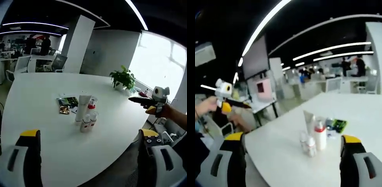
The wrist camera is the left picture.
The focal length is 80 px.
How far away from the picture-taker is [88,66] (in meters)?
3.74

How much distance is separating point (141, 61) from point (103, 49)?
5.364 ft

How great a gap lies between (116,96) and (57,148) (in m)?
0.86

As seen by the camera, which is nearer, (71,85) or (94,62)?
(71,85)

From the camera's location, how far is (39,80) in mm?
713

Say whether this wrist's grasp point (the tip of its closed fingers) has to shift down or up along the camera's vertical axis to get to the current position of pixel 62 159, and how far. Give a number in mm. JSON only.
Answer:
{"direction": "down", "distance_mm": 210}

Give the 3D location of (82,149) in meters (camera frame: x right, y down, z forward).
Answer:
(-0.045, 0.248, 0.302)

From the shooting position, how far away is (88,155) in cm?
28.1

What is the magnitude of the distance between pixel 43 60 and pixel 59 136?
240.2cm

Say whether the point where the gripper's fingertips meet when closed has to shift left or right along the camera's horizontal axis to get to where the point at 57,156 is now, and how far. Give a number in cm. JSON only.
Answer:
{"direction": "left", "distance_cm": 13.2}

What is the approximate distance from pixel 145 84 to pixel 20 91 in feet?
9.15

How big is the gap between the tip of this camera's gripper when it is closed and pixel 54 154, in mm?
267

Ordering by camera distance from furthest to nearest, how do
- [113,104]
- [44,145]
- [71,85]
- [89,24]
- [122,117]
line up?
[89,24]
[71,85]
[113,104]
[122,117]
[44,145]

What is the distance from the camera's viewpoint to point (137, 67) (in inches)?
90.43

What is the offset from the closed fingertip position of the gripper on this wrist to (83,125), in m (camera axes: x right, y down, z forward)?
(-0.040, 0.098, 0.239)

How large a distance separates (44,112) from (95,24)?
407.7cm

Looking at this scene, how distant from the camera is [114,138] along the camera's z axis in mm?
409

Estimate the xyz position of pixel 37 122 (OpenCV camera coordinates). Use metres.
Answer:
(-0.285, 0.152, 0.330)

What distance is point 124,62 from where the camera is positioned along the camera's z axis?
2.53m

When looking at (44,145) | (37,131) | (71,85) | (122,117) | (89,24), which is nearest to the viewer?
(37,131)

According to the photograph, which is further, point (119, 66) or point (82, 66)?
point (82, 66)

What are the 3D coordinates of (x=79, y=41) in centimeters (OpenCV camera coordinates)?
(-46.9, -186.6, 252.5)

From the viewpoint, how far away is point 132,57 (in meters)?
2.31

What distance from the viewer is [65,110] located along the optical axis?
49.0cm

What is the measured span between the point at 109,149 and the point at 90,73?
357.5 centimetres

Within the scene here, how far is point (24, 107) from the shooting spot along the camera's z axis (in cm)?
36.7

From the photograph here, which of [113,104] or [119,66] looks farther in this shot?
[119,66]
